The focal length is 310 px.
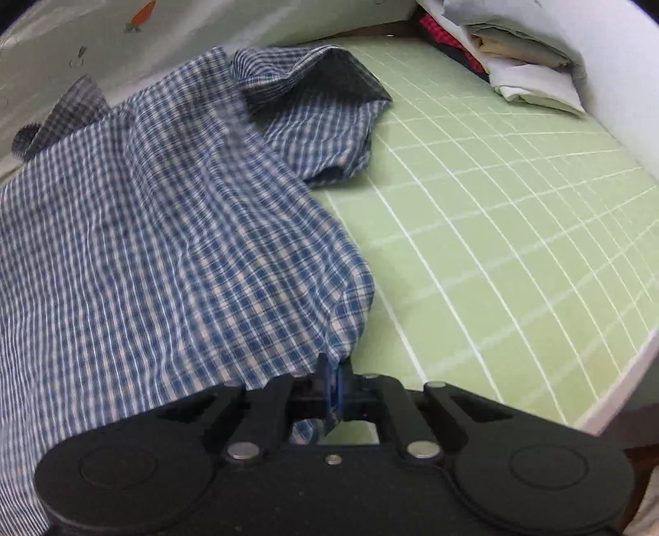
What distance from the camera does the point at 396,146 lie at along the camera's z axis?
0.269 metres

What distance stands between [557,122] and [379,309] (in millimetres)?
441

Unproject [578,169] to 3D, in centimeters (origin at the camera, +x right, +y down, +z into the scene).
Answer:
(30.9, -15.1, 27.7)

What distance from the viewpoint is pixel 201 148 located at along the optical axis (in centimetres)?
24.1

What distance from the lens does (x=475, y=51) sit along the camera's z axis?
13.32 inches

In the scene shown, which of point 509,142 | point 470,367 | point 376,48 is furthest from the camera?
point 376,48

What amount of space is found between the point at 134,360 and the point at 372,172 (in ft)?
0.778

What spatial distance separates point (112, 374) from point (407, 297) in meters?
0.208

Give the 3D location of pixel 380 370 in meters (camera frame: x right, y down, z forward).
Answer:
(0.025, 0.047, 0.170)

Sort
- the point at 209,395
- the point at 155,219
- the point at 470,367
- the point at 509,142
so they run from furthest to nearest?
1. the point at 509,142
2. the point at 155,219
3. the point at 470,367
4. the point at 209,395

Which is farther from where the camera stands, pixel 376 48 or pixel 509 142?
pixel 376 48

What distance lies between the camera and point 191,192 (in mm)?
230

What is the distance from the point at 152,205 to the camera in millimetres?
220

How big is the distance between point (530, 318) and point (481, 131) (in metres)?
0.233

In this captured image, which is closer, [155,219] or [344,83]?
[155,219]

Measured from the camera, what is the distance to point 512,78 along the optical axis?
1.051 feet

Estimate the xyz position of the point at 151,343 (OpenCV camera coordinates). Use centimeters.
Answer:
(-12.3, 3.7, 17.5)

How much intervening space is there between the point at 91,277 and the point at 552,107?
0.666 metres

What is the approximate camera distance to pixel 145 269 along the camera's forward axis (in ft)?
0.657

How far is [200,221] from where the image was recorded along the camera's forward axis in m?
0.216

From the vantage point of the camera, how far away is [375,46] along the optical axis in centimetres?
42.8

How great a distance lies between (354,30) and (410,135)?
389 mm

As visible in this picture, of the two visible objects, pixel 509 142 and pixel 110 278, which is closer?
pixel 110 278
